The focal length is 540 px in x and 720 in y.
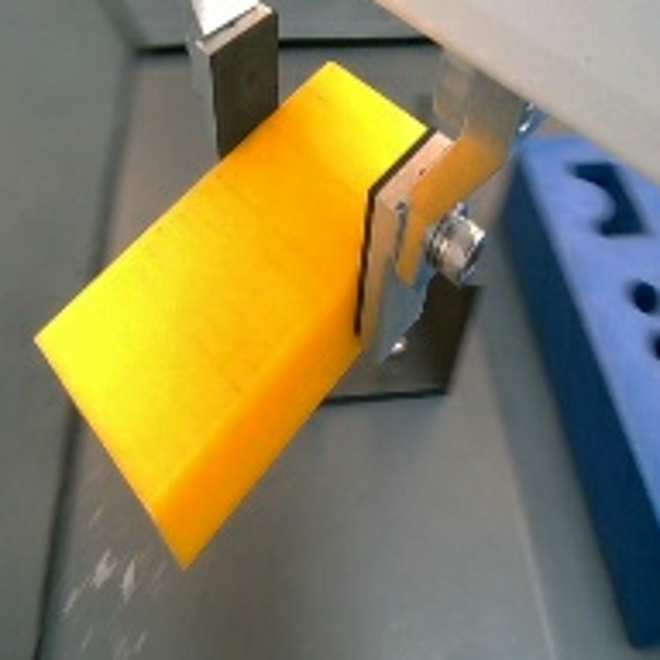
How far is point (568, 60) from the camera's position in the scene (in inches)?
2.59

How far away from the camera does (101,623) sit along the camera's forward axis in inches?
10.04

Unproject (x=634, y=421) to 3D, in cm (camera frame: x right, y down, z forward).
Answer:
(14.5, 3.3, 26.6)

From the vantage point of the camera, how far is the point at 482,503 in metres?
0.296

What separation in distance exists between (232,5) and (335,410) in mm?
207

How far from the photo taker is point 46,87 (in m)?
0.378

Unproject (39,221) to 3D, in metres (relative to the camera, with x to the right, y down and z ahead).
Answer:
(-0.187, -0.052, 0.331)

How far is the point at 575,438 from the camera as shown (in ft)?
1.012

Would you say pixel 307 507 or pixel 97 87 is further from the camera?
pixel 97 87

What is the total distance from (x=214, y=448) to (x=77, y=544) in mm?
203

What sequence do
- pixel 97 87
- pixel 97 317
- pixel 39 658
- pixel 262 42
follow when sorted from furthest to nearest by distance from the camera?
pixel 97 87, pixel 39 658, pixel 262 42, pixel 97 317

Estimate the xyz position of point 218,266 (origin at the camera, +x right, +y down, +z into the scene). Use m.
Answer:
(-0.028, -0.012, 0.133)

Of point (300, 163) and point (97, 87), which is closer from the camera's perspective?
point (300, 163)

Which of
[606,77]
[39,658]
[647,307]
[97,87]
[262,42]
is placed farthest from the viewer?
[97,87]

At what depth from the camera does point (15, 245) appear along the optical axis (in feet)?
1.015

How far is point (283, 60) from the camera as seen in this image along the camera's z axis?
19.11 inches

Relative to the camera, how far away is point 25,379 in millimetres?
283

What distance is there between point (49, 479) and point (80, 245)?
0.421 ft

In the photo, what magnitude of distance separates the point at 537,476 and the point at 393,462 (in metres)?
0.080

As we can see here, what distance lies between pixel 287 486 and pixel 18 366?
0.157m

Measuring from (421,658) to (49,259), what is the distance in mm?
276

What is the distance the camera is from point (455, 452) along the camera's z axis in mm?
310

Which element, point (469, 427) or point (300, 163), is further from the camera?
point (469, 427)
